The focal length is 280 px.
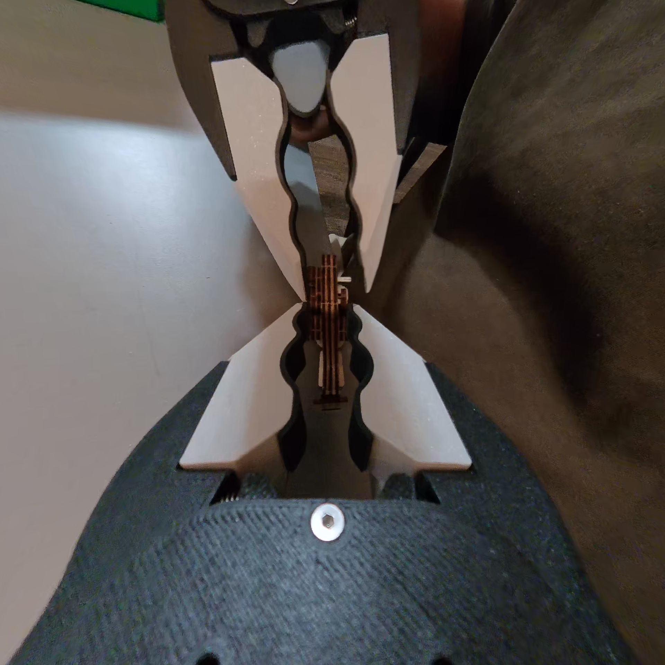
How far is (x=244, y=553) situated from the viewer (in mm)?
46

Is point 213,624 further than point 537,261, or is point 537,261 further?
point 537,261

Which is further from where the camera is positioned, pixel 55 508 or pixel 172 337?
pixel 172 337

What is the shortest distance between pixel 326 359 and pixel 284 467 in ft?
0.234

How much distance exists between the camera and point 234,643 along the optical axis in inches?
1.49

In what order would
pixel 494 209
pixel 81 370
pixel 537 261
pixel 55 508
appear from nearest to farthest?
pixel 55 508 → pixel 81 370 → pixel 537 261 → pixel 494 209

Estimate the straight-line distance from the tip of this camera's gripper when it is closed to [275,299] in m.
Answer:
0.046

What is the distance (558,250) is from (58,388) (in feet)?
0.804

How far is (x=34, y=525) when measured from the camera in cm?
10.4

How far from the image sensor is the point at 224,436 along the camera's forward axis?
0.069 meters

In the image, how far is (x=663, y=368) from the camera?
114 mm

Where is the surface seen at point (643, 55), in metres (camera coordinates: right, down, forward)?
(0.127, -0.114, 0.114)

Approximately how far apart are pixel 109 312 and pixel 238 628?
0.152 m

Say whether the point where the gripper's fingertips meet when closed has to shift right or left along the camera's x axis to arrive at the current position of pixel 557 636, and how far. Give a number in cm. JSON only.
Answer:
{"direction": "right", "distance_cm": 3.1}

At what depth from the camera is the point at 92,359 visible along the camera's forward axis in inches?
5.16

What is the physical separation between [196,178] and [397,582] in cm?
23.4

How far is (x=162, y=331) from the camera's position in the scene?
14.7cm

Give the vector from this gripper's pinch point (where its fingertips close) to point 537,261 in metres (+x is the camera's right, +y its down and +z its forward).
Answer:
(0.112, -0.024, 0.000)

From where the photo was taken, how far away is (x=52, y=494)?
10.9cm

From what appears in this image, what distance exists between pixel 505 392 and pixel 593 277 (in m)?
0.070

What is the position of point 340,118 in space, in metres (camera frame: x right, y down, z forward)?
(0.003, -0.088, 0.115)

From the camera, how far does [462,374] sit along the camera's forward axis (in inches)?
6.77

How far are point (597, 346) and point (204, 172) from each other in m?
0.256

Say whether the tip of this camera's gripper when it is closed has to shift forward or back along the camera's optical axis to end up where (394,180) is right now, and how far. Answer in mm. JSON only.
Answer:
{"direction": "back", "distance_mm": 27}

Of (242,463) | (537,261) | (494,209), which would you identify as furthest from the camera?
(494,209)

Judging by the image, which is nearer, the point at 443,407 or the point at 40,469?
the point at 443,407

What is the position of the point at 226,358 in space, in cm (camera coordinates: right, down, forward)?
(-5.8, 1.4, 15.4)
